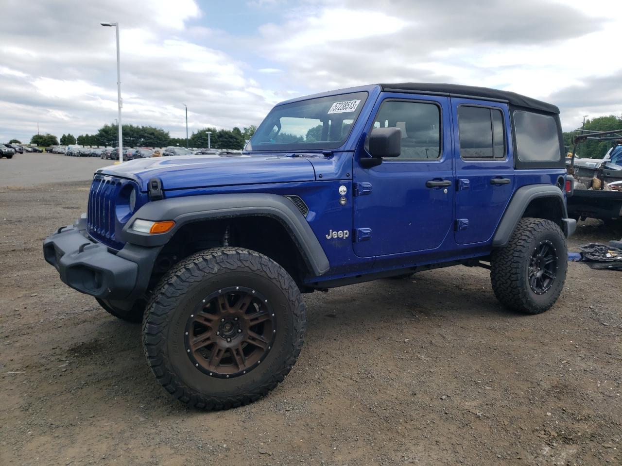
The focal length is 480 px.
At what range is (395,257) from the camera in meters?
3.57

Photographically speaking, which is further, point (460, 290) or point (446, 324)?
point (460, 290)

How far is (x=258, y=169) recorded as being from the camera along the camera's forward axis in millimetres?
2955

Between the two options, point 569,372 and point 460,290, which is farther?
point 460,290

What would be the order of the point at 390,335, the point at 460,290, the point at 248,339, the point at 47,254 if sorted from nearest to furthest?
1. the point at 248,339
2. the point at 47,254
3. the point at 390,335
4. the point at 460,290

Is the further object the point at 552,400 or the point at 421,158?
the point at 421,158

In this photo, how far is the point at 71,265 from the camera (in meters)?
2.72

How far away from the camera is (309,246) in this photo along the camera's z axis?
3061mm

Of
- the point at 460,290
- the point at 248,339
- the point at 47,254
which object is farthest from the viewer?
the point at 460,290

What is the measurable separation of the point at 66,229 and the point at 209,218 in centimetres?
146

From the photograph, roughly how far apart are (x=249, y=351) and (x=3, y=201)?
11.4 metres

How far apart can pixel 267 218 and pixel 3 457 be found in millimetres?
1827

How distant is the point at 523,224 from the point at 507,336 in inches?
42.5

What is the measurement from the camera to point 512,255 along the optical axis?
4273 millimetres

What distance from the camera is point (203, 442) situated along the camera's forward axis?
2.46 meters

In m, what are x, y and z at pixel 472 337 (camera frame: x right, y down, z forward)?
(1.32, 0.85, 3.93)

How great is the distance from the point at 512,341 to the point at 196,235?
8.55ft

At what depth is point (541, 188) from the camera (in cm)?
446

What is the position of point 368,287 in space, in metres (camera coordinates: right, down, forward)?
(0.66, 0.62, 5.52)

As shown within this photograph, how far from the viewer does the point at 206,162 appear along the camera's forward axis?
10.1 feet

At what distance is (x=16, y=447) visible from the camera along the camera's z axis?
2383 mm

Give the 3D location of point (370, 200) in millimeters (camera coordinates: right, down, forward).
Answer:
(414, -225, 3338)

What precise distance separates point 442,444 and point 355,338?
1.50m
